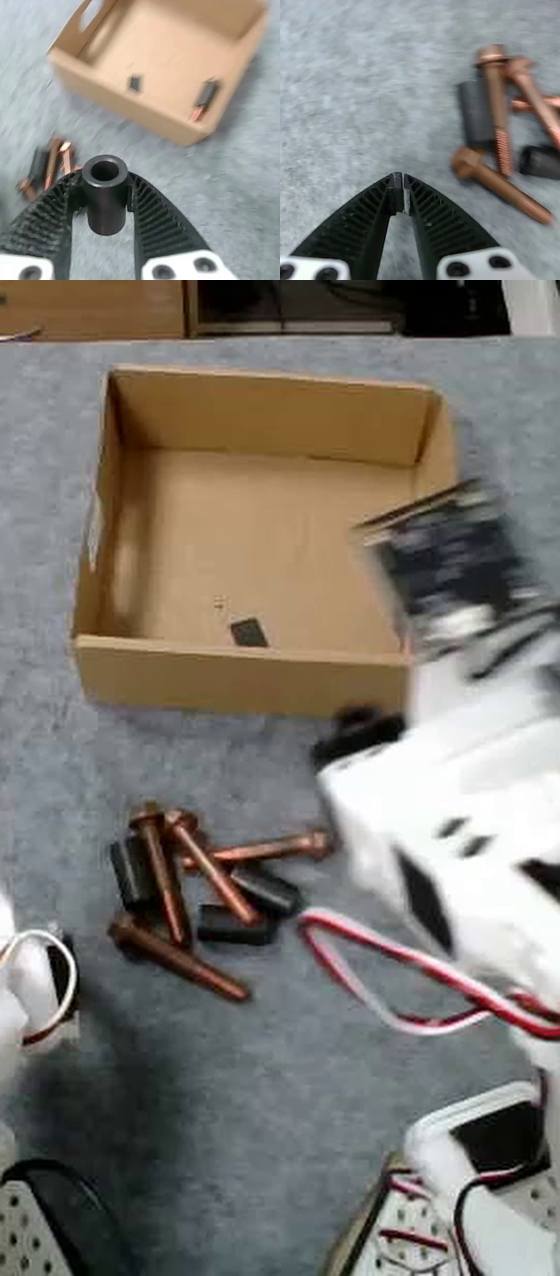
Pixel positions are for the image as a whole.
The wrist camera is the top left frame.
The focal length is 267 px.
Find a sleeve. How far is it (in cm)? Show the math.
Location: (106, 207)
Edges: (84, 196), (128, 194)
Size in pixels = sqrt((128 - 84)^2 + (196 - 194)^2) = 44 px
Real size: about 2.0 cm
Distance from the camera = focal length * real size / size in pixels = 267 * 2.0 / 44 = 12.1 cm
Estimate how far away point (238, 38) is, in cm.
35.2
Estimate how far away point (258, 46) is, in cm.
36.5
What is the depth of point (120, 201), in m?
0.123
